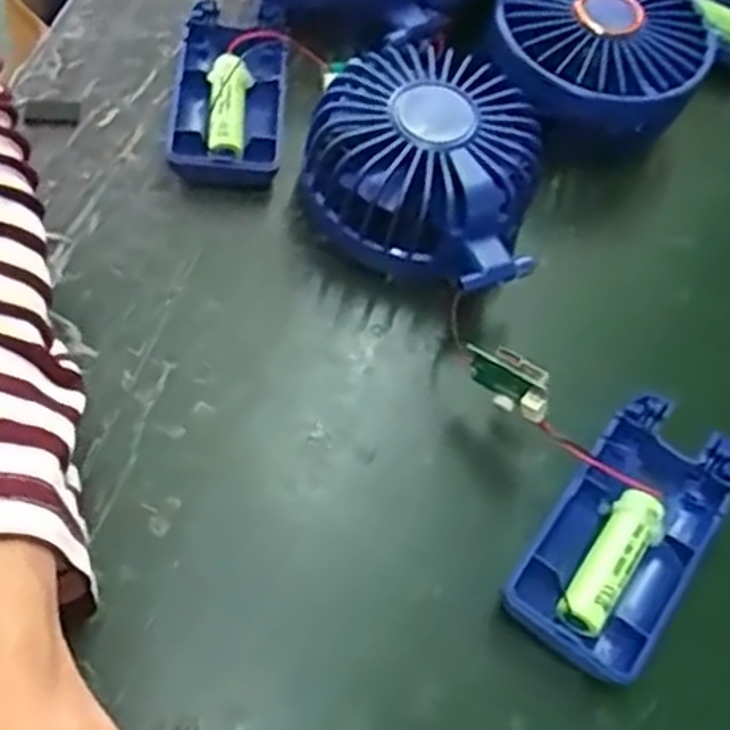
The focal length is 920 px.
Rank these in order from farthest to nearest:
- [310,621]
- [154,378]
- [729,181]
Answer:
1. [729,181]
2. [154,378]
3. [310,621]

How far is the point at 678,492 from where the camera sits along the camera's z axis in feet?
1.07

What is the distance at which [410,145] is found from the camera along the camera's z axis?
33.2cm

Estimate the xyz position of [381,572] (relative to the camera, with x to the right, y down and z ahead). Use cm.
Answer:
(0.4, 6.7, 30.1)

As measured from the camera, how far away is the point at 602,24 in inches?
14.80

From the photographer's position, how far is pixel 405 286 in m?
0.36

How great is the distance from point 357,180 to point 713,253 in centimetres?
16.5

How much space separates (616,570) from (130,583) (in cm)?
15.1

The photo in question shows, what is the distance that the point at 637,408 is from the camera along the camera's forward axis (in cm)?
32.7

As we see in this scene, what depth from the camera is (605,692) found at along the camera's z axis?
0.29 metres

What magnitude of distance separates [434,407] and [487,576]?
0.07 metres

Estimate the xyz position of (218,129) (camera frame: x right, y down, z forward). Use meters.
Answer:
(-0.059, -0.093, 0.357)

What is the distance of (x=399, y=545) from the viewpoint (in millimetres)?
307

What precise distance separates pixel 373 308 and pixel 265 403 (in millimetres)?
58

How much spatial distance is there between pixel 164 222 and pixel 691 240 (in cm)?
22.1

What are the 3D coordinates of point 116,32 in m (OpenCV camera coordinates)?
(-0.111, -0.148, 0.399)

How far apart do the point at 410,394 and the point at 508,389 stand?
0.137 ft

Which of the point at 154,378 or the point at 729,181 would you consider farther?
the point at 729,181

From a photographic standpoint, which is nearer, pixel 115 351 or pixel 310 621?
pixel 310 621

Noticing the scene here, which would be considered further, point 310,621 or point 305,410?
point 305,410

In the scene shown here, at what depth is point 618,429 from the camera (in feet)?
1.07

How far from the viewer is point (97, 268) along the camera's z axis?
13.28 inches

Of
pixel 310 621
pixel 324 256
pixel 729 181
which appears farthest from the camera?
pixel 729 181
